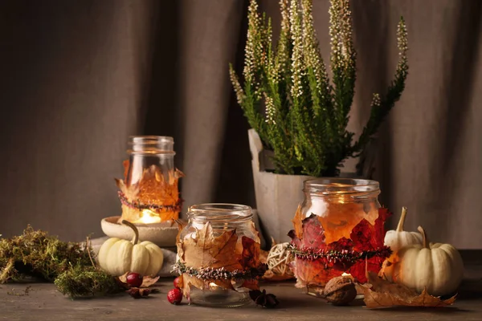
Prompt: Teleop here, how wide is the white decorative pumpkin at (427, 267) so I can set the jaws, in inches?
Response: about 3.6 inches

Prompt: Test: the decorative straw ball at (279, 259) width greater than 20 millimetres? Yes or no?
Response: yes

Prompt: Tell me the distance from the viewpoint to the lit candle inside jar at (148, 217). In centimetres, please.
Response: about 144.4 centimetres

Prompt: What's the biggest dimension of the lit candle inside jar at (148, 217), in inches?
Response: about 1.5 inches

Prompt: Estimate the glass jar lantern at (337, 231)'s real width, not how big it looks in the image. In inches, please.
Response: about 4.6 inches

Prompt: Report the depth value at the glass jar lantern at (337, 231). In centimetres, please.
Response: about 120.9 centimetres

